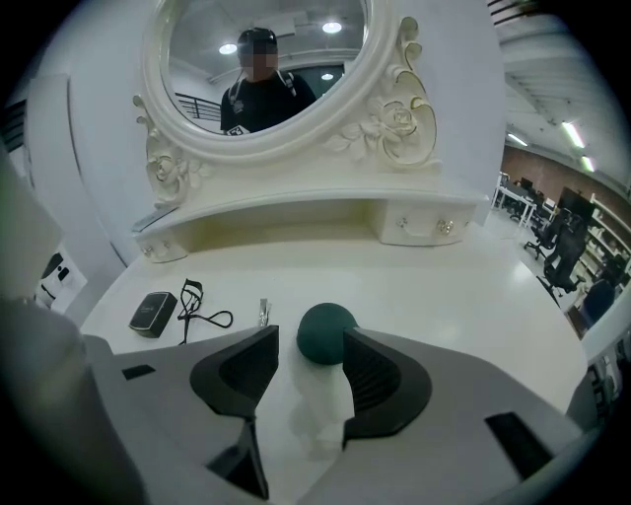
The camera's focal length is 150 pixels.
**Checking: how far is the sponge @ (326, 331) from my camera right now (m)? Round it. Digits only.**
0.11

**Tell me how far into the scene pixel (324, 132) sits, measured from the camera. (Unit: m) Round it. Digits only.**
0.21

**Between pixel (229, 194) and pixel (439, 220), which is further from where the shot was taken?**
pixel (229, 194)

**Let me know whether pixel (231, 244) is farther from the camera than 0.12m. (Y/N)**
Y

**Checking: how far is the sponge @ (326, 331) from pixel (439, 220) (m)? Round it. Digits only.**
0.22

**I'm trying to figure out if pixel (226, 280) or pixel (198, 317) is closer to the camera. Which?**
pixel (198, 317)

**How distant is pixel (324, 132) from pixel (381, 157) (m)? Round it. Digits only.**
0.11

